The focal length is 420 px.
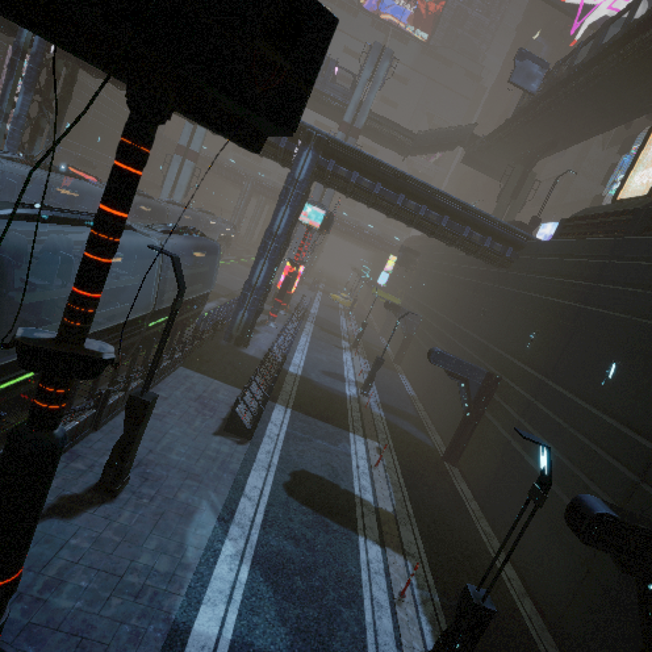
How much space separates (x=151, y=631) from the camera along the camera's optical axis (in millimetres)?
7354

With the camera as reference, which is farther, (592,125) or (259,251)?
(592,125)

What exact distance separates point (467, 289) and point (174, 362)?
1993 cm

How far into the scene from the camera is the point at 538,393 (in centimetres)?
1584

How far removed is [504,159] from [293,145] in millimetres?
31697

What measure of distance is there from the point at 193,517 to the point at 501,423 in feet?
42.5

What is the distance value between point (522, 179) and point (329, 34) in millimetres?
39615

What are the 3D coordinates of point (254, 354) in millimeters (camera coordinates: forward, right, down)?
(23935, -3909, 1596)

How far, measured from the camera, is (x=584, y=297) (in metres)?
15.5

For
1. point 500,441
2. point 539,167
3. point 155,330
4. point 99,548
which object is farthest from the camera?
point 539,167

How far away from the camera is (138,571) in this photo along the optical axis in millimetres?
8374

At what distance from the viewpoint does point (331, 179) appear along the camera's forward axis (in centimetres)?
2248

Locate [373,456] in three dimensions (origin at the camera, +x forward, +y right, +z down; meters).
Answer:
(17.31, 2.05, 5.47)

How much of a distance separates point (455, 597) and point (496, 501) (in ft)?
19.7

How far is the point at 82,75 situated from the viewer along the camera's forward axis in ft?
151

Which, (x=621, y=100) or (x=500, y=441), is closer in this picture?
(x=500, y=441)

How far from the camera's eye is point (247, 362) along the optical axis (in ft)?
73.1

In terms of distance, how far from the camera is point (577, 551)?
1134 cm

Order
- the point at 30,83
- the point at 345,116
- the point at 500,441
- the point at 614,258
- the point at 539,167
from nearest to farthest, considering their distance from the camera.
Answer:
the point at 614,258, the point at 500,441, the point at 30,83, the point at 345,116, the point at 539,167

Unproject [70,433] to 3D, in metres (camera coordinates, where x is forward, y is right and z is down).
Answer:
(10.67, -6.10, 2.59)

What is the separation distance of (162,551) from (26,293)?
6.27 m

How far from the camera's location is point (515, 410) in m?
17.0

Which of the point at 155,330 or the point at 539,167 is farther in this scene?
the point at 539,167
